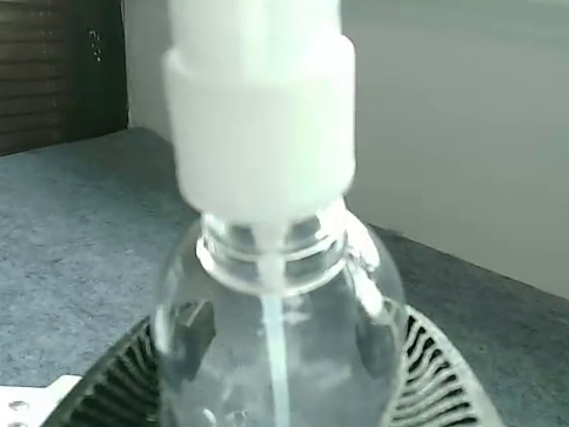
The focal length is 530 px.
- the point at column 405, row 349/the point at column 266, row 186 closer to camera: point at column 266, row 186
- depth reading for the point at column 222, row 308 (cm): 8.4
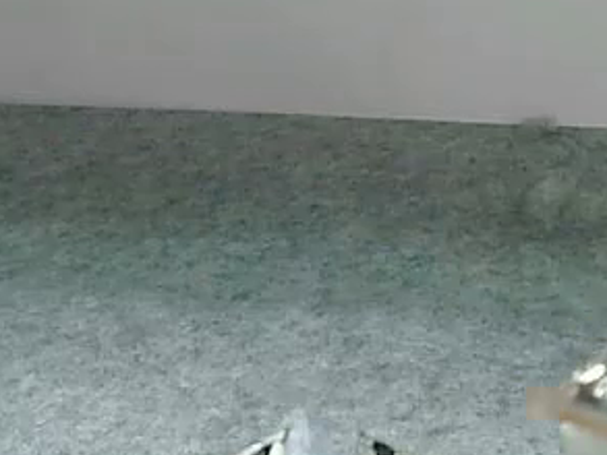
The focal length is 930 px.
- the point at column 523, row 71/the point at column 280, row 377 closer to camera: point at column 280, row 377
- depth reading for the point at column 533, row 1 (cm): 53.5
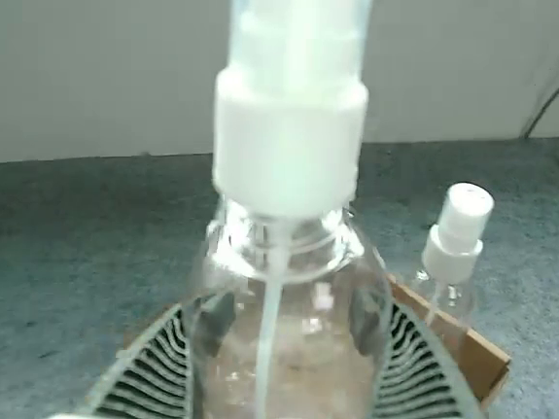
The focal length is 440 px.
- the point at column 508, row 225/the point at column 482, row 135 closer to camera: point at column 508, row 225
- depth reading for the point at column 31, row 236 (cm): 35.1
